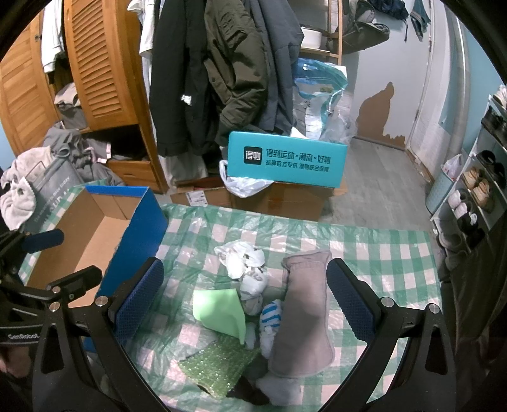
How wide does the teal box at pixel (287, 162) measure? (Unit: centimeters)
Approx. 13.3 cm.

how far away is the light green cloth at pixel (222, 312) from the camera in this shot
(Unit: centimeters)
Approx. 26.8 cm.

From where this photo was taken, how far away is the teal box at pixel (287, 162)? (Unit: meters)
Approx. 0.535 m.

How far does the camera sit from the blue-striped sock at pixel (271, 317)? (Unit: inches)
Approx. 9.8 in.

